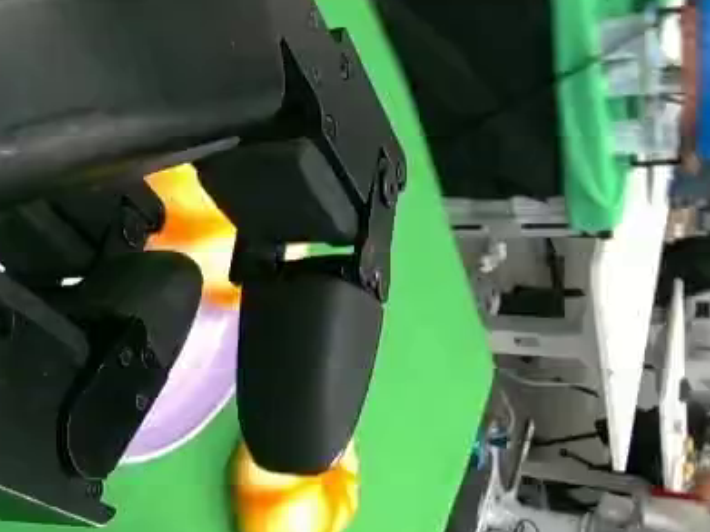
I need to know: is point (387, 369) over 1.3 m from the camera? Return a boolean.
False
Point (469, 420) and point (680, 193): which of them is farther from the lens?
point (680, 193)
Distance from point (469, 226) to point (387, 369) (m)? Just the number.
0.592
Can you tell how far point (674, 494) is from the camera (m)? Just the number.
2.614
i need the depth for point (440, 226)
(in m) Just the number.
0.706
What's the range from the camera to point (469, 226) (m)? Just the number.
1.155
Quick one: depth of point (650, 22) (m)? Just the number.
0.882
How long would a straight line from point (440, 226) to point (469, 420) be (m)? Just the number.
0.224
